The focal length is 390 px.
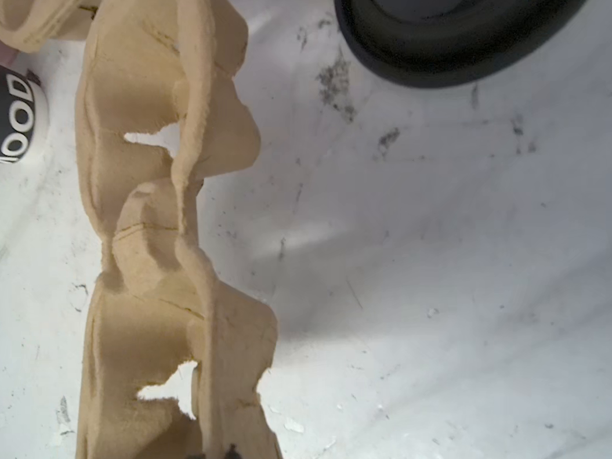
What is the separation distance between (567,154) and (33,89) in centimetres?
31.3

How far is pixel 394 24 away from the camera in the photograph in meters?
0.160

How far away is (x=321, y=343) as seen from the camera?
188mm

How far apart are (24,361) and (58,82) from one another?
0.215 m

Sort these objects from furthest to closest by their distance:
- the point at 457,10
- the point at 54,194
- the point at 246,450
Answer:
the point at 54,194, the point at 457,10, the point at 246,450

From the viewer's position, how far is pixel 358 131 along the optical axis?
0.605 feet

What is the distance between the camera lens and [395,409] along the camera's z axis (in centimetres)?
17.5

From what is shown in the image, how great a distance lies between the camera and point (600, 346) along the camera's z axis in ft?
0.507

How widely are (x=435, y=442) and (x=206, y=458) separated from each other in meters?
0.117

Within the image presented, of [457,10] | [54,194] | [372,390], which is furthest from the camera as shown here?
[54,194]

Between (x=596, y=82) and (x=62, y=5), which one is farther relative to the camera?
(x=62, y=5)

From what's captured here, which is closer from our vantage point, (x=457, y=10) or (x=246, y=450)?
(x=246, y=450)

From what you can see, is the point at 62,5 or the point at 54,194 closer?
the point at 62,5

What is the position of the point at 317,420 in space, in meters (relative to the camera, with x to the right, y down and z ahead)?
(0.004, 0.085, 0.187)

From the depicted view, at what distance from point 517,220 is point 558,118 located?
0.111 feet

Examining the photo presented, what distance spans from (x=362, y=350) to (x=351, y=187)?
6.8cm

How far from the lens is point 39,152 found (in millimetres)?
272

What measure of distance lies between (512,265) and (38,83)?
0.324 m

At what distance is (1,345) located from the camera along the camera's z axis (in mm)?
293

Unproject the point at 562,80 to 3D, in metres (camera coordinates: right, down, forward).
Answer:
(0.083, -0.046, 0.161)

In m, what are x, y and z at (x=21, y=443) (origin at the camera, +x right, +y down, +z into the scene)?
(-0.241, 0.172, 0.280)

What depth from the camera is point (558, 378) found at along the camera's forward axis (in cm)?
15.8

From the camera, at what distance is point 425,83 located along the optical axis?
0.559ft
